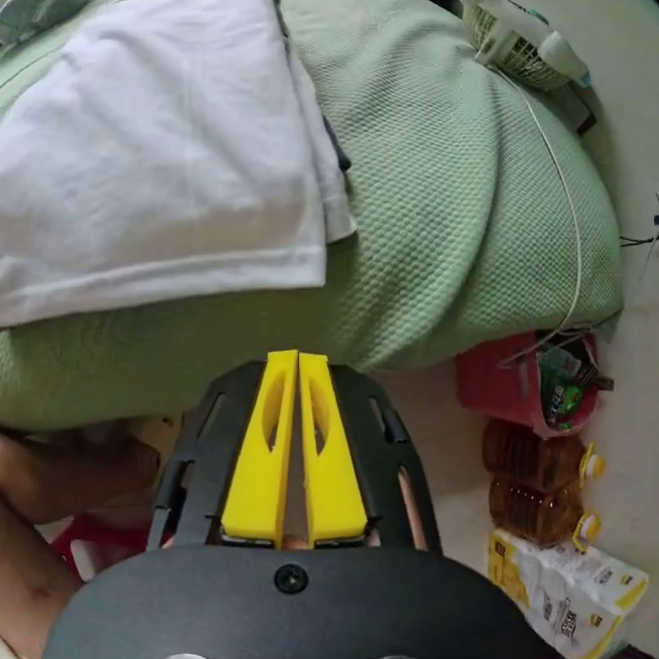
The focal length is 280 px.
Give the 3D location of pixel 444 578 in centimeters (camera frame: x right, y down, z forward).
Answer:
(2.5, 4.9, 4.0)

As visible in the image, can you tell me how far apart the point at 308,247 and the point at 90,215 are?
0.492 feet

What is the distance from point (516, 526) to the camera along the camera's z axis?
624 millimetres

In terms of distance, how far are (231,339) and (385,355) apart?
0.443ft

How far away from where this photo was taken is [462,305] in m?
0.252

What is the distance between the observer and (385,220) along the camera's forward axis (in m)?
0.225

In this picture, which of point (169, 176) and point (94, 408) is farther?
point (94, 408)

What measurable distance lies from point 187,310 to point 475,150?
320 mm

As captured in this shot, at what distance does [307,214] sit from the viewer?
0.596 feet

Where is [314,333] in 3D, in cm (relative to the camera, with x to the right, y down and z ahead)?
(-1.2, 0.3, 22.9)

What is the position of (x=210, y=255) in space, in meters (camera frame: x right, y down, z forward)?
(-0.078, -0.051, 0.173)

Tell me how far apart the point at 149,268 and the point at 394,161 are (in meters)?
0.223

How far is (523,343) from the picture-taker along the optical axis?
19.74 inches

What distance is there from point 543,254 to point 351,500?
32.9cm

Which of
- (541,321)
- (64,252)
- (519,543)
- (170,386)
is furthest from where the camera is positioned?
(519,543)

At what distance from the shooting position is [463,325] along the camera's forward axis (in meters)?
0.260

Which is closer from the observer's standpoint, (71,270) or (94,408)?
(71,270)

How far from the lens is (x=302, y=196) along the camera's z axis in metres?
0.177

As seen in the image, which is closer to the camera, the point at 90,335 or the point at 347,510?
the point at 347,510

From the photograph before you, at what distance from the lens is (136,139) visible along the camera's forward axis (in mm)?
136

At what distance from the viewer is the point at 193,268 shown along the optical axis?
0.172 metres

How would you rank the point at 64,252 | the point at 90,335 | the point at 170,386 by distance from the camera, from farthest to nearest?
the point at 170,386 → the point at 90,335 → the point at 64,252

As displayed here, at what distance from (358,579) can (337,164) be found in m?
0.240
